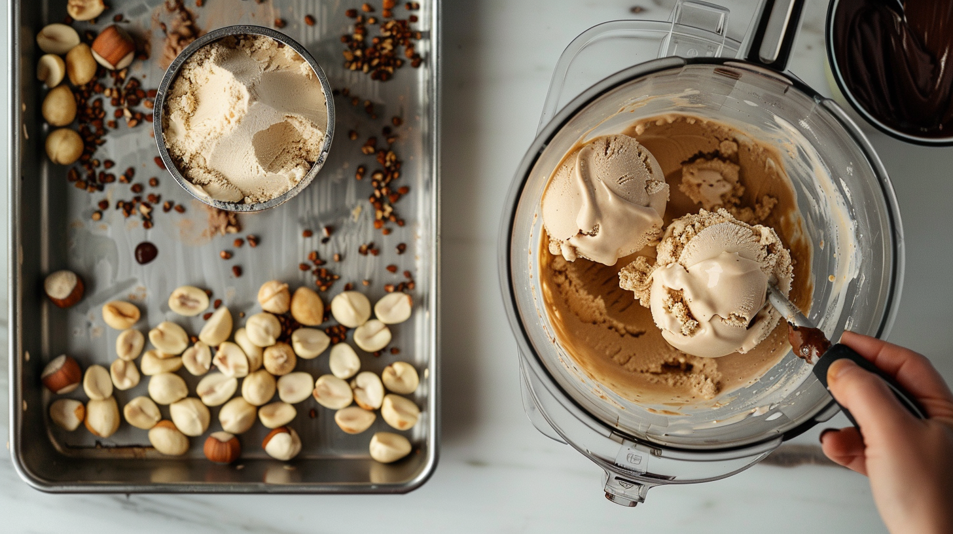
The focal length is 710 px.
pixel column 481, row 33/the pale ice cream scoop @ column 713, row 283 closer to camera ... The pale ice cream scoop @ column 713, row 283
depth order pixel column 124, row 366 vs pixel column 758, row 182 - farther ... Pixel column 124, row 366
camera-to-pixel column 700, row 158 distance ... 0.328 m
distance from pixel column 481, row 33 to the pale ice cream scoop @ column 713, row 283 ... 0.181 m
